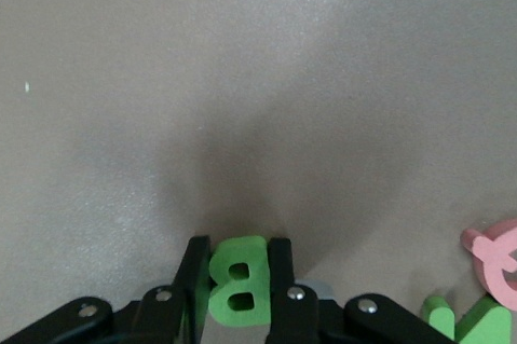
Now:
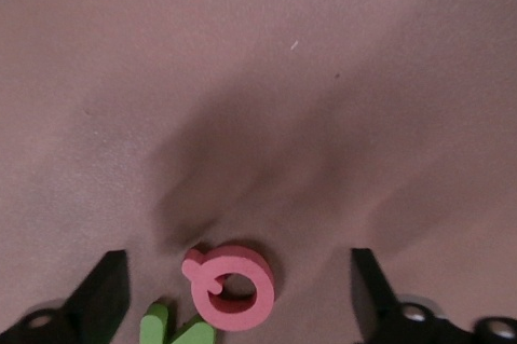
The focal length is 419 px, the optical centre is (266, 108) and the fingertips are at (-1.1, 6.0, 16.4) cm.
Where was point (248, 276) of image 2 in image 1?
out of view
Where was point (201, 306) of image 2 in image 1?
[496, 288]
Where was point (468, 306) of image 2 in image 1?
out of view
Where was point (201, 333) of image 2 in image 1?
[497, 320]
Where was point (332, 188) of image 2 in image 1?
out of view
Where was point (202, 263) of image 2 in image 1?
[494, 239]
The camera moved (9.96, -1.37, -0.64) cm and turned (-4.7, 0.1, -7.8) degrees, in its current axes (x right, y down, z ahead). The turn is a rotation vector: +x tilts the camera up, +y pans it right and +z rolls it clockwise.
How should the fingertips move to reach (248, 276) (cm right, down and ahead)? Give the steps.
Match in image 1: out of view, so can't triangulate
Depth ≈ 15.9 cm
Right of the camera = (x - centre x) × depth / focal length = (248 - 266) × 15.9 / 419 = -0.7 cm
Down from the camera = (y - centre y) × depth / focal length = (276 - 108) × 15.9 / 419 = 6.4 cm
From the fingertips = (right, down, depth) - fingertips = (-0.7, 6.4, 15.9) - (-1.1, 6.0, 16.4) = (0.4, 0.4, -0.5) cm
Between the fingers? yes
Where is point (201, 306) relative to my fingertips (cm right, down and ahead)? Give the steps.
Match in image 1: (496, 288)
Lens distortion: small
Corrected for the turn = (496, 288) rotated by (4.7, -0.1, 7.8) degrees = (464, 277)
Disparity in x = 464 - 201 = 263 px
Pixels from centre = 464 - 266 = 198 px
Depth = (focal length × move right - pixels from centre × move ahead) / disparity = (419 × 9.96 - 198 × (-0.64)) / 263 = (4173.24 - (-126.72)) / 263 = 4299.96 / 263 = 16.3 cm
Right of the camera = (x - centre x) × depth / focal length = (201 - 266) × 16.3 / 419 = -2.5 cm
Down from the camera = (y - centre y) × depth / focal length = (306 - 108) × 16.3 / 419 = 7.7 cm
From the fingertips = (right, down, depth) - fingertips = (-2.5, 7.7, 16.3) - (-1.1, 6.0, 16.4) = (-1.4, 1.7, -0.1) cm
Between the fingers? maybe
